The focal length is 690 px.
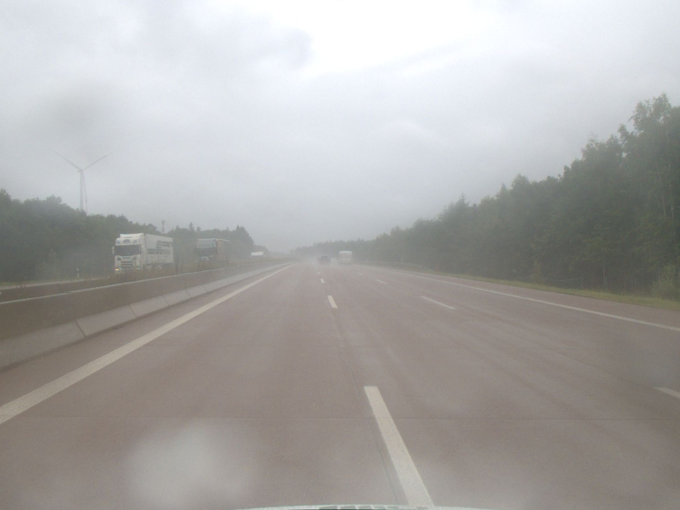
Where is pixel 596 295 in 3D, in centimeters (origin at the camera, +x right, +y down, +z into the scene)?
(1000, 150, 2680)

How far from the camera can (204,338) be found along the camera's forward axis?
12156 mm

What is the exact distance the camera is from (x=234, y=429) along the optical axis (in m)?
5.99

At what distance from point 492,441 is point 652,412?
2.09 m

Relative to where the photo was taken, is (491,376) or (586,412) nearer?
(586,412)

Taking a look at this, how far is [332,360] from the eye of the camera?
393 inches

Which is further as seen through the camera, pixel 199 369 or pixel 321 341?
pixel 321 341

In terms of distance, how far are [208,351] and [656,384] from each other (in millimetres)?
6245

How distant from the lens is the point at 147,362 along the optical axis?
373 inches

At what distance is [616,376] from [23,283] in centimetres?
1148

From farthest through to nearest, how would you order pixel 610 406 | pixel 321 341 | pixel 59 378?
pixel 321 341
pixel 59 378
pixel 610 406

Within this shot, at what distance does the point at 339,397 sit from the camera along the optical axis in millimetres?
7501

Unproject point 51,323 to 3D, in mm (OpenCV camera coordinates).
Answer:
(-4477, 1013, 10646)

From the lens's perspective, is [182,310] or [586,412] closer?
[586,412]

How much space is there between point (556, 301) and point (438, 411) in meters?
17.7

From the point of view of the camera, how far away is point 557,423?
20.9 feet

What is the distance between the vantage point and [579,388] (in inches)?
317

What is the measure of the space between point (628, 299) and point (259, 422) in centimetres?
2145

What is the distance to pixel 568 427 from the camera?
6.13 m

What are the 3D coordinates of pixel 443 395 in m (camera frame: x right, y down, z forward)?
(1.11, 1.45, 7.40)

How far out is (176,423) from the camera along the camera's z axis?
20.4ft

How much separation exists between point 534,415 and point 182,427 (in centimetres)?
334

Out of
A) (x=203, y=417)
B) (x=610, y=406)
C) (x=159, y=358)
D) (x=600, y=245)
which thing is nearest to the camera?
(x=203, y=417)
